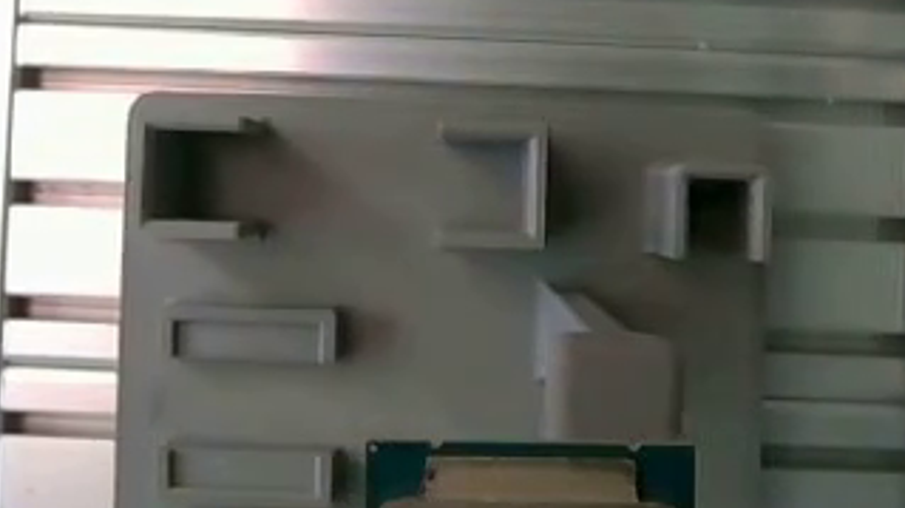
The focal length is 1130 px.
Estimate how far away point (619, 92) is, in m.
0.390
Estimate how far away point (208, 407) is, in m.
0.379
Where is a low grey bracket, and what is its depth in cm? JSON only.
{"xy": [702, 208], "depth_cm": 37.2}
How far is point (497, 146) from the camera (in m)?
0.378
